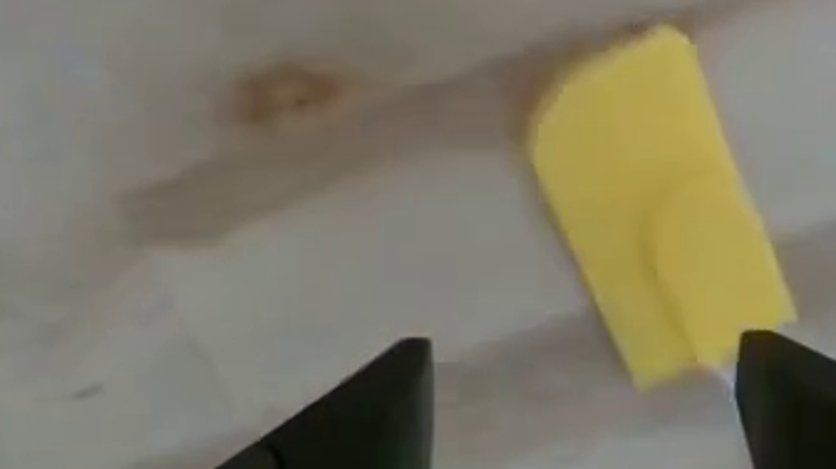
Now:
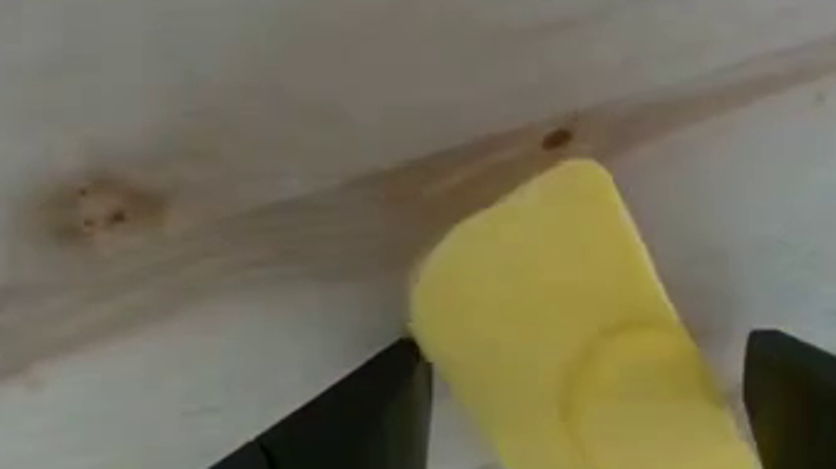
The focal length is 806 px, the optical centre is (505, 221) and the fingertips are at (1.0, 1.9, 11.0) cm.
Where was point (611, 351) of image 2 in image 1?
[681, 196]
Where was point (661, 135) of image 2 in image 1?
[717, 24]
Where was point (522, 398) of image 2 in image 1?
[616, 237]
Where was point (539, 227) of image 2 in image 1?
[631, 90]
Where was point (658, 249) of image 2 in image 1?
[721, 108]
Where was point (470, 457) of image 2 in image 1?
[572, 297]
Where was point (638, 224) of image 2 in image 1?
[709, 84]
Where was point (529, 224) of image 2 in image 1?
[625, 83]
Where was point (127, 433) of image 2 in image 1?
[299, 288]
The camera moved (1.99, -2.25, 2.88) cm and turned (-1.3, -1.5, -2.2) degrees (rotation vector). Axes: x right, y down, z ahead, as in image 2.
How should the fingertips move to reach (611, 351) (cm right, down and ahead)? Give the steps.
Same point in image 1: (681, 196)
Lens distortion: small
Without the rotation = (681, 196) rotated by (1.3, 1.5, 2.2) degrees = (705, 185)
Disparity in y = 185 - 351 = -166 px
Pixels from centre = 185 - 221 = -36 px
Depth = (focal length · move down - pixels from centre · move ahead) / disparity = (806 · (-2.25) - (-36) · 2.88) / (-166) = (-1813.5 - (-103.68)) / (-166) = -1709.82 / (-166) = 10.3 cm
Right of the camera = (x - centre x) · depth / focal length = (611 - 505) · 10.3 / 806 = 1.4 cm
Down from the camera = (y - centre y) · depth / focal length = (351 - 221) · 10.3 / 806 = 1.7 cm
From the fingertips = (right, down, depth) - fingertips = (1.4, 1.7, 10.3) - (1.0, 1.9, 11.0) = (0.4, -0.2, -0.7) cm
Between the fingers? yes
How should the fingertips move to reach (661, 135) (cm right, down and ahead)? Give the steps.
Same point in image 1: (717, 24)
Lens distortion: small
Without the rotation = (717, 24) rotated by (1.3, 1.5, 2.2) degrees = (749, 12)
Disparity in y = 12 - 135 = -123 px
Pixels from centre = 12 - 221 = -209 px
Depth = (focal length · move down - pixels from centre · move ahead) / disparity = (806 · (-2.25) - (-209) · 2.88) / (-123) = (-1813.5 - (-601.92)) / (-123) = -1211.58 / (-123) = 9.9 cm
Right of the camera = (x - centre x) · depth / focal length = (661 - 505) · 9.9 / 806 = 1.9 cm
Down from the camera = (y - centre y) · depth / focal length = (135 - 221) · 9.9 / 806 = -1.1 cm
From the fingertips = (right, down, depth) - fingertips = (1.9, -1.1, 9.9) - (1.0, 1.9, 11.0) = (0.9, -3.0, -1.1) cm
Between the fingers? no
